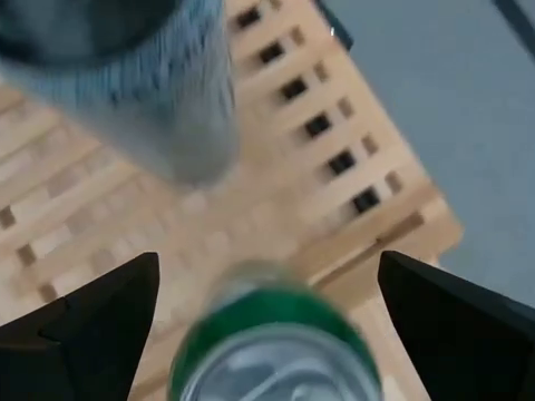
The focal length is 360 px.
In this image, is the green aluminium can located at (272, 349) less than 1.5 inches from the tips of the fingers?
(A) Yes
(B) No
(A)
